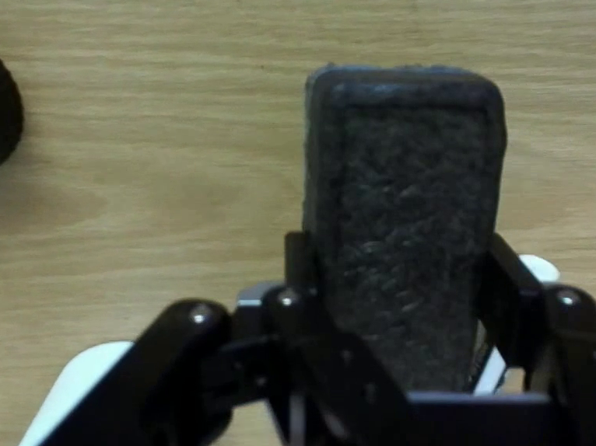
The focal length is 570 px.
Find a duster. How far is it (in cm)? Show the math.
Position in the image: (411, 218)
Opposite edges: (303, 226), (493, 230)
Size in the image = √((493 - 303)² + (230 - 226)²) = 190 px
Real size ≈ 5.1 cm
Distance from the camera = focal length × real size / size in the image = 570 × 5.1 / 190 = 15.3 cm
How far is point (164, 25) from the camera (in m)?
0.228
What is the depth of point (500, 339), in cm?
14.3
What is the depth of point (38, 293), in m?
0.289
